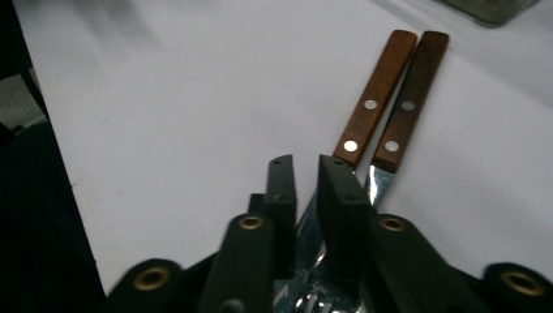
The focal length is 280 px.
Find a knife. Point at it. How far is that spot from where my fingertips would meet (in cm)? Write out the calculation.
Where the fingertips would meet: pixel (298, 178), depth ≈ 11.2 cm
Knife: pixel (407, 111), depth ≈ 14.4 cm
Ahead = object depth − fingertip depth = 14.4 − 11.2 = 3.2 cm
Right of the fingertips ≈ 5.8 cm
Down from the fingertips ≈ -3.2 cm
Straight-line distance = √(ahead² + right² + down²) = √(3.2² + 5.8² + (-3.2)²) = 7.4 cm
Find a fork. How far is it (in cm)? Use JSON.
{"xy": [365, 114], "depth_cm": 14.8}
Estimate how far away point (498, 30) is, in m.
0.17
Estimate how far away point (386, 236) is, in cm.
6.5
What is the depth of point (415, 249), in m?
0.06
